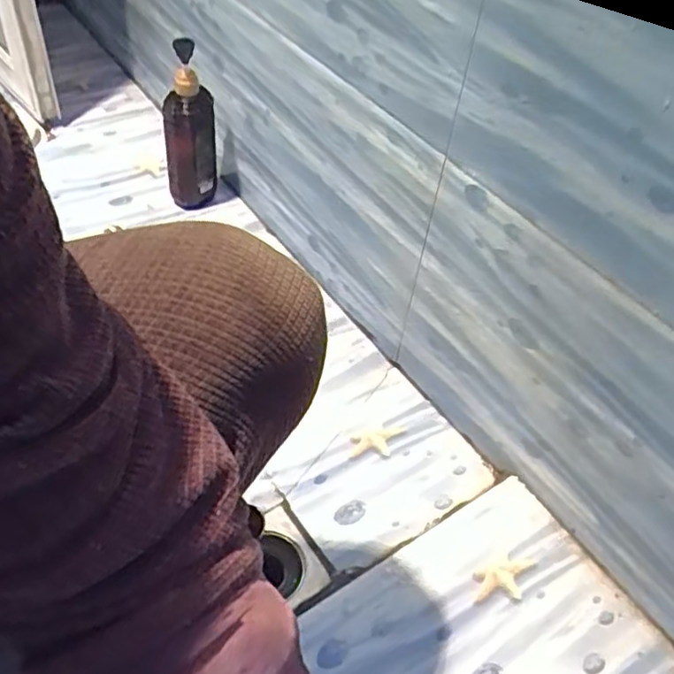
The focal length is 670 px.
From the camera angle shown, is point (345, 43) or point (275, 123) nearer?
point (345, 43)

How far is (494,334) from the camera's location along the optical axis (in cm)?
65.3

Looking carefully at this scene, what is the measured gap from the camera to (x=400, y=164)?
26.60 inches

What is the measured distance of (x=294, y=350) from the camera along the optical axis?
1.071ft

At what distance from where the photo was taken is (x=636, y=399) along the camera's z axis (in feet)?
1.752

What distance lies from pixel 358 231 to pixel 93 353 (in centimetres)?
58.4

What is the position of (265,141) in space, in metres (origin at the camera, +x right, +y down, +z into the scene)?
(-0.097, -0.265, 0.907)

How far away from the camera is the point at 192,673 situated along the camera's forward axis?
0.250 meters

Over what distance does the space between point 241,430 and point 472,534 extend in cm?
40.4

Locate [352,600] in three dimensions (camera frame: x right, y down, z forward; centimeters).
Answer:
(1.4, 23.5, 59.6)

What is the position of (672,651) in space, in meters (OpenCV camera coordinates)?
(0.298, 0.279, 0.593)

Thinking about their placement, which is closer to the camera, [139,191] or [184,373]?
[184,373]

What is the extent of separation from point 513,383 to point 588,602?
212 mm

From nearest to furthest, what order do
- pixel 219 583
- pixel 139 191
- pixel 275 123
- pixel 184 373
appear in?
pixel 219 583 < pixel 184 373 < pixel 275 123 < pixel 139 191

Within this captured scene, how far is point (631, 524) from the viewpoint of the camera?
1.935 feet

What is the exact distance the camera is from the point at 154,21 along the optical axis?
1.056 metres

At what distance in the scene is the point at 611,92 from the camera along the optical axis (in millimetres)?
484

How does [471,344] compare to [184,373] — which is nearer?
[184,373]

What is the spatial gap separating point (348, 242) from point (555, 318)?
1.030 feet

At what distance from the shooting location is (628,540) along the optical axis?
0.601 metres

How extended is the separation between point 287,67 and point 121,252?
1.759 ft

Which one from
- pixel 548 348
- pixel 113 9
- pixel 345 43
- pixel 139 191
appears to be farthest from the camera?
pixel 113 9

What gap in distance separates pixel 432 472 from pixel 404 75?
1.325 ft
